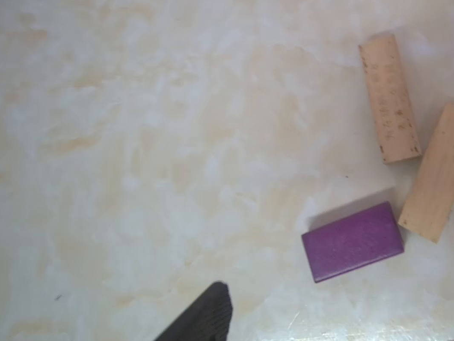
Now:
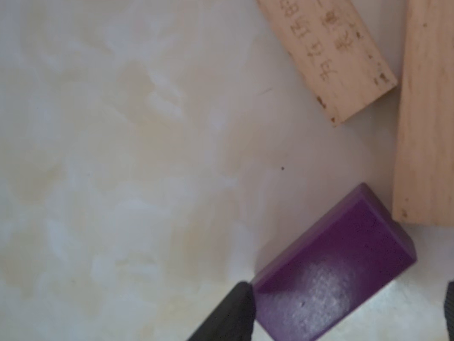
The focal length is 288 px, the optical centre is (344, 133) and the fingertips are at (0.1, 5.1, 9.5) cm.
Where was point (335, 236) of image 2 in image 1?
[362, 222]
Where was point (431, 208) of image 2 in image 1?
[420, 224]
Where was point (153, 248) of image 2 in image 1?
[259, 193]
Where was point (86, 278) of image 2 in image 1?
[215, 195]
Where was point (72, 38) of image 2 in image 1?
[268, 72]
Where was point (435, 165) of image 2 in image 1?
[428, 203]
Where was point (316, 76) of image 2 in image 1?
[383, 136]
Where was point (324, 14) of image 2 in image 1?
[397, 110]
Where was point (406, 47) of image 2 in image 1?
[431, 139]
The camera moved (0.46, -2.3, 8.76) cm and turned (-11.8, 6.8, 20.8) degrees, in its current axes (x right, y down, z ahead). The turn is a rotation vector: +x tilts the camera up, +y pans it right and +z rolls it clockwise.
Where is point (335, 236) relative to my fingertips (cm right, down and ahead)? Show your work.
Same point in image 1: (362, 222)
Lens distortion: small
Without the rotation = (362, 222) rotated by (11.8, -6.8, -20.8) degrees = (347, 155)
Shift in y = 155 - 236 = -81 px
Pixels from centre = 155 - 133 = 22 px
Depth = (focal length * move down - pixels from centre * move ahead) / shift = (288 * (-2.3) - 22 * 8.76) / (-81) = (-662.4 - 192.72) / (-81) = -855.12 / (-81) = 10.6 cm
Right of the camera: about -0.3 cm
Down from the camera: about 3.5 cm
From the fingertips = (right, down, depth) - fingertips = (-0.3, 3.5, 10.6) - (0.1, 5.1, 9.5) = (-0.4, -1.6, 1.1) cm
Between the fingers? no
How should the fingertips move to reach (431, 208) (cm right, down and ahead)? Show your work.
Same point in image 1: (420, 224)
Lens distortion: small
Without the rotation = (420, 224) rotated by (11.8, -6.8, -20.8) degrees = (398, 137)
Shift in y = 137 - 208 = -71 px
Pixels from centre = 137 - 133 = 4 px
Depth = (focal length * move down - pixels from centre * move ahead) / shift = (288 * (-2.3) - 4 * 8.76) / (-71) = (-662.4 - 35.04) / (-71) = -697.44 / (-71) = 9.8 cm
Right of the camera: about 3.0 cm
Down from the camera: about 2.4 cm
From the fingertips = (right, down, depth) - fingertips = (3.0, 2.4, 9.8) - (0.1, 5.1, 9.5) = (2.9, -2.7, 0.3) cm
Between the fingers? no
